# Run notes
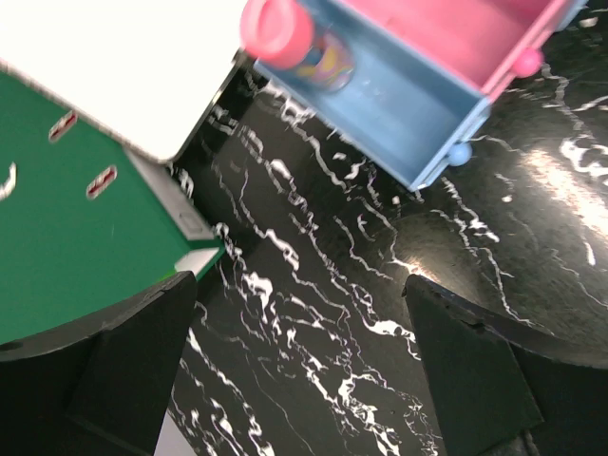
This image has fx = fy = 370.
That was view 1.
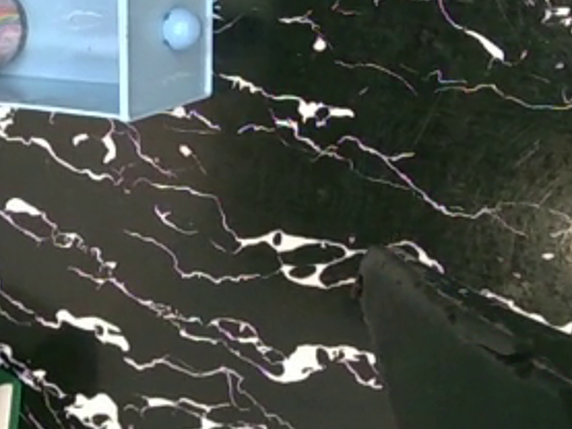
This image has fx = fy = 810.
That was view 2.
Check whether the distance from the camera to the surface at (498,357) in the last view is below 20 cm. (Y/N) Y.
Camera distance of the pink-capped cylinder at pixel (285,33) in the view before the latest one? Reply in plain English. The estimated depth of the pink-capped cylinder at pixel (285,33) in the view before the latest one from the camera is 22.9 cm.
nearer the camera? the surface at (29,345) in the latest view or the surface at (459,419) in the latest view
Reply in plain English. Of the surface at (459,419) in the latest view and the surface at (29,345) in the latest view, the one nearer the lens is the surface at (459,419) in the latest view.
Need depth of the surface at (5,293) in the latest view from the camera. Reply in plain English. The surface at (5,293) in the latest view has a depth from the camera of 48.8 cm.
